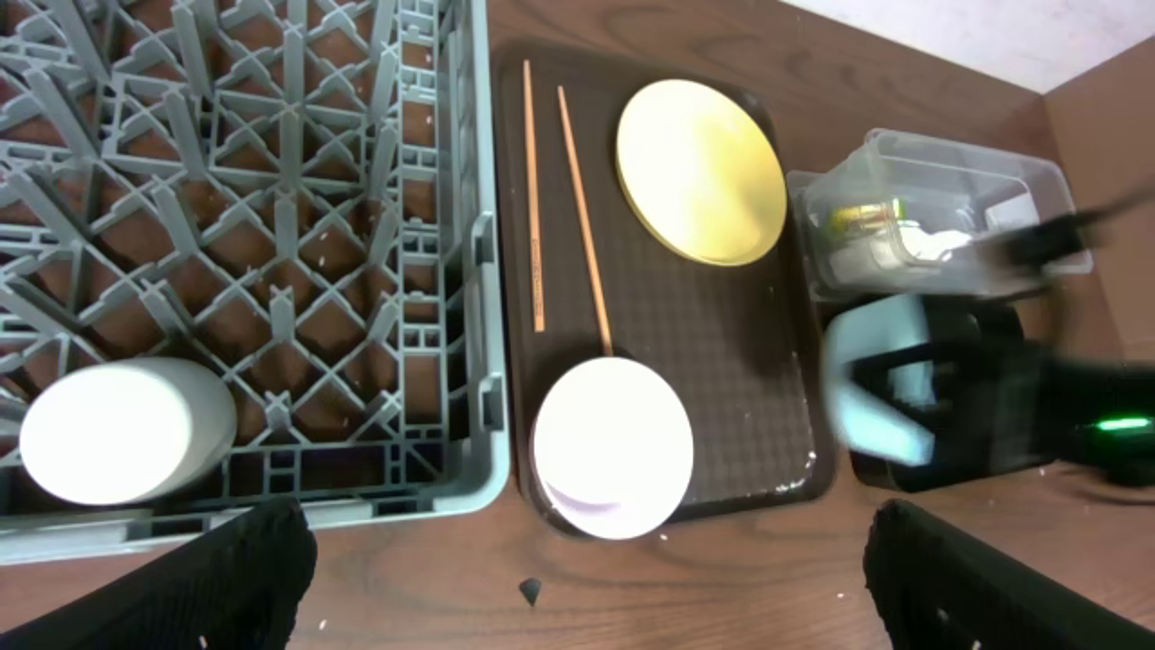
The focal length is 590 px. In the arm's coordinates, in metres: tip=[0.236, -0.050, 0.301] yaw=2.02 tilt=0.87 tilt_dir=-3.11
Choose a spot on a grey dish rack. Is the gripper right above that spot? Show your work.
Grey dish rack: at (249, 215)
Where the gripper would land: (388, 521)
Gap right in the picture ≈ -0.091 m
Gap up in the picture ≈ 0.180 m
Picture right, in the arm's axes = (cos(yaw), sin(yaw)) = (cos(2.02), sin(2.02)) = (-0.434, 0.901)
Picture up, in the arm's axes = (-sin(yaw), cos(yaw)) = (-0.901, -0.434)
Move = gap right × picture right + gap up × picture up = -0.091 × (-0.434, 0.901) + 0.180 × (-0.901, -0.434) = (-0.123, -0.160) m
Goal = tip + move = (0.236, -0.050) + (-0.123, -0.160) = (0.113, -0.210) m
Distance to move = √((-0.123)² + (-0.160)²) = 0.202 m
Lined up (within 0.02 m)? 0.202 ≥ 0.02, so no
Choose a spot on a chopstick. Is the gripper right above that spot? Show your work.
Chopstick: at (574, 170)
Where the gripper would land: (388, 521)
Gap right in the picture ≈ 0.133 m
Gap up in the picture ≈ 0.279 m
Picture right, in the arm's axes = (cos(yaw), sin(yaw)) = (cos(2.02), sin(2.02)) = (-0.434, 0.901)
Picture up, in the arm's axes = (-sin(yaw), cos(yaw)) = (-0.901, -0.434)
Move = gap right × picture right + gap up × picture up = 0.133 × (-0.434, 0.901) + 0.279 × (-0.901, -0.434) = (-0.309, -0.001) m
Goal = tip + move = (0.236, -0.050) + (-0.309, -0.001) = (-0.073, -0.051) m
Distance to move = √((-0.309)² + (-0.001)²) = 0.309 m
Lined up (within 0.02 m)? 0.309 ≥ 0.02, so no
